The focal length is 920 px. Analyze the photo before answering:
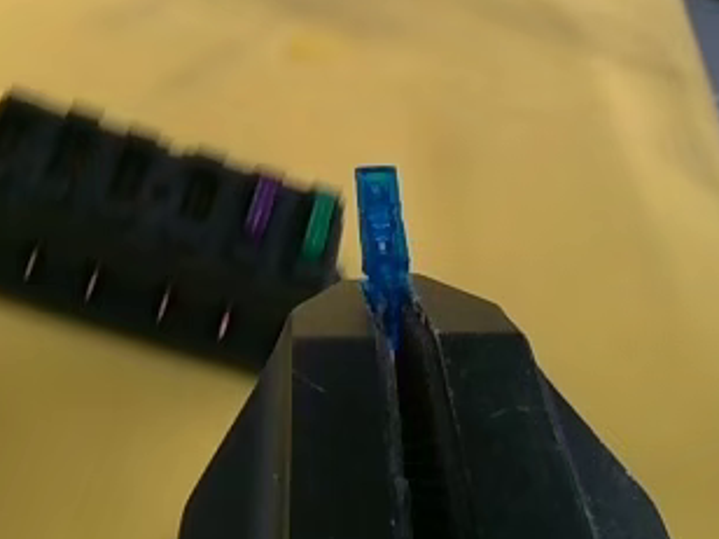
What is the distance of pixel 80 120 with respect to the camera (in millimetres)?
227

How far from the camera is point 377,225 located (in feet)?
0.338

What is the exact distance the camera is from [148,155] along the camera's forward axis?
22.8cm

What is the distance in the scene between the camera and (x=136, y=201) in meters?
0.220

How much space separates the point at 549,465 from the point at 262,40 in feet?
0.899

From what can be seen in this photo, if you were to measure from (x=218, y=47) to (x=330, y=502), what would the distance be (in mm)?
269

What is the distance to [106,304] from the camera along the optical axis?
0.731 ft

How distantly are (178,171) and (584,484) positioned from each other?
176 mm

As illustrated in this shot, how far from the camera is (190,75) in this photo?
11.77 inches

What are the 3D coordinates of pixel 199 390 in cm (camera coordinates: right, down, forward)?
(-4.1, 3.1, 23.5)

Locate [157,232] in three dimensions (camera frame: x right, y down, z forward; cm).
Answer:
(-4.8, -0.9, 21.8)

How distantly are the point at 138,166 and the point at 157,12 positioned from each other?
0.108 metres

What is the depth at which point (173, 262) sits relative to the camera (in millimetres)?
218

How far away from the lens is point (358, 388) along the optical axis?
0.071 meters

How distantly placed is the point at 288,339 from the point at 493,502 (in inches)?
0.88

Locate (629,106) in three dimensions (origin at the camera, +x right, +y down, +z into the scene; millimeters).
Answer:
(104, -64, 366)

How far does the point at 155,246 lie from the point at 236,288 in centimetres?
2.2

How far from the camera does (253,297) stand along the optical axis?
0.224m
